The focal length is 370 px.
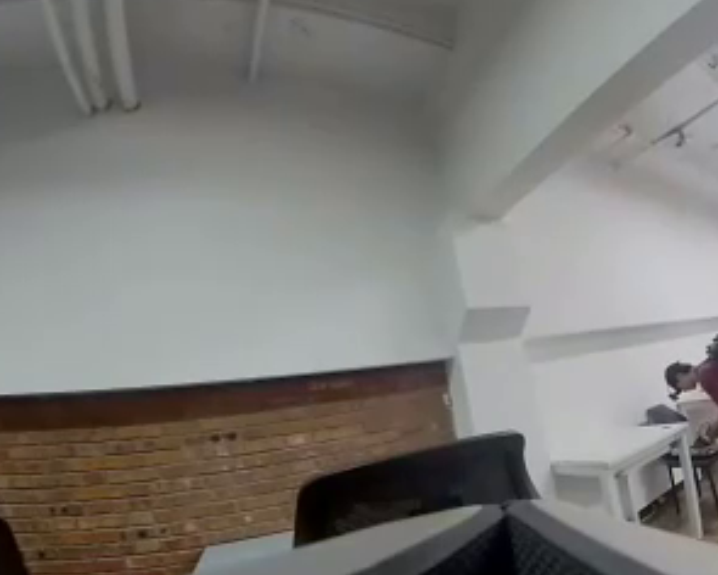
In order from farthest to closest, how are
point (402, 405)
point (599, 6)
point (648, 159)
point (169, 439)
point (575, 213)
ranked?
point (648, 159)
point (575, 213)
point (402, 405)
point (169, 439)
point (599, 6)

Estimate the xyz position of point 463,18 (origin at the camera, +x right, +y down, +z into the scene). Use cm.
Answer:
(45.1, -144.3, 169.4)

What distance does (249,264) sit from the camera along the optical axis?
1629 millimetres

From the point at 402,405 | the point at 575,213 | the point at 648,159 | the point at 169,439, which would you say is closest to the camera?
the point at 169,439

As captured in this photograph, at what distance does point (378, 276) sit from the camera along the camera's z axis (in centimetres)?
175.2

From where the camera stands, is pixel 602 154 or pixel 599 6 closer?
pixel 599 6

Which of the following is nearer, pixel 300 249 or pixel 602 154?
pixel 300 249

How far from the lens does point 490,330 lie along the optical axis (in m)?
1.651

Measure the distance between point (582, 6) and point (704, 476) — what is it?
9.653ft

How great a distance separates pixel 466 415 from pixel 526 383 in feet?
1.221

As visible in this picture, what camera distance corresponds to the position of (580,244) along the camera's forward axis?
7.110ft

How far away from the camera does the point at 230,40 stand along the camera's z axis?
1.768m

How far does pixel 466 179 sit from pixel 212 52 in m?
1.462

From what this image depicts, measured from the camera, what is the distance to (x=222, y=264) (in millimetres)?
1603

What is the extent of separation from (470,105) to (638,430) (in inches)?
80.45

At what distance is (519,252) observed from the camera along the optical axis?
2012 mm

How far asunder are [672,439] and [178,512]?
2.354m

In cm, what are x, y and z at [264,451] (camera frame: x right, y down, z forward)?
(-41.4, 65.4, 146.6)

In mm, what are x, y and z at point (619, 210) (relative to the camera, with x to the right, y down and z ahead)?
(2026, -683, 2425)

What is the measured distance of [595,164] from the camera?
2527 millimetres

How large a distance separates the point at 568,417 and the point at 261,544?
167.4cm

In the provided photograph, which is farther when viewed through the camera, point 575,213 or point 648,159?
point 648,159

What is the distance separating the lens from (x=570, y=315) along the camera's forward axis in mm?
1955
